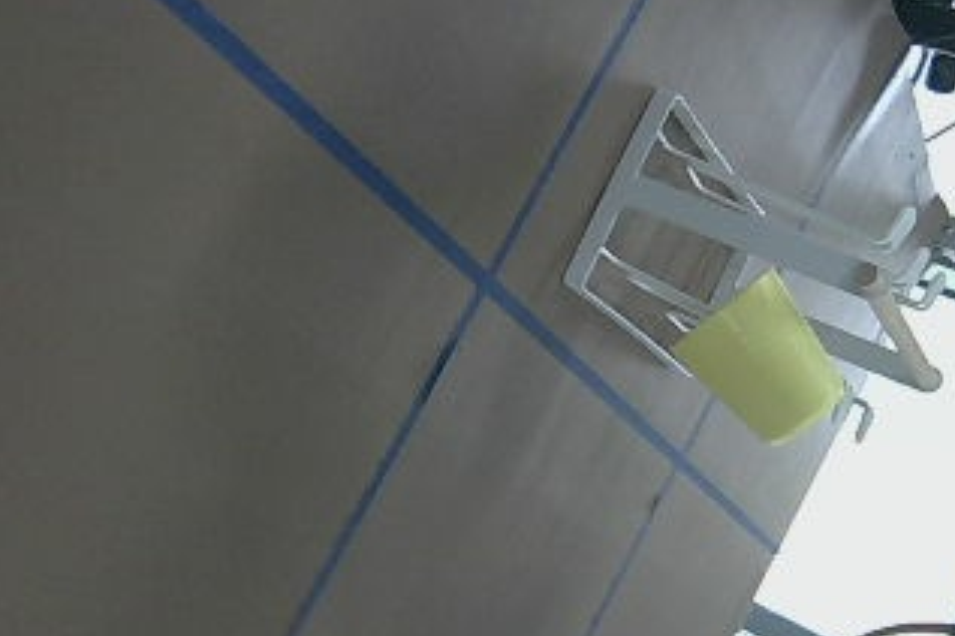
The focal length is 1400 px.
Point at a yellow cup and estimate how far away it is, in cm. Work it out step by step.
Location: (757, 354)
Endpoints: (720, 307), (809, 425)
Apparent size = √((809 - 720)² + (425 - 307)²) = 148 px
Actual size ≈ 8.2 cm
Depth = focal length × actual size / apparent size = 1400 × 8.2 / 148 = 77.6 cm
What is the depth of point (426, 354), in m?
0.728
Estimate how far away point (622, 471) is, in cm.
101.7
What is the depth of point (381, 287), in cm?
67.0
